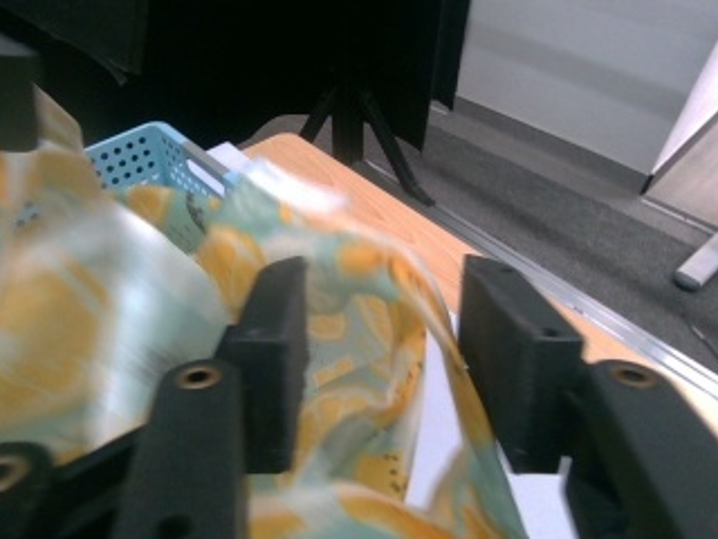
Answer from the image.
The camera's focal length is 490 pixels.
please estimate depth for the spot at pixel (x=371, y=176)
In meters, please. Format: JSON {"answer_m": 1.7}
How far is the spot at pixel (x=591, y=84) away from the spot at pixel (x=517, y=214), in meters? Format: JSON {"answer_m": 0.5}
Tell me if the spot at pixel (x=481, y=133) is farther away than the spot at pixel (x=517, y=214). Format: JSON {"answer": true}
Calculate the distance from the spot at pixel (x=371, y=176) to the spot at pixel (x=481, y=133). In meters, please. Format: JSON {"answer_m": 0.5}
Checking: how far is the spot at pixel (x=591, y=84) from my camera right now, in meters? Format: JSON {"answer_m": 1.6}
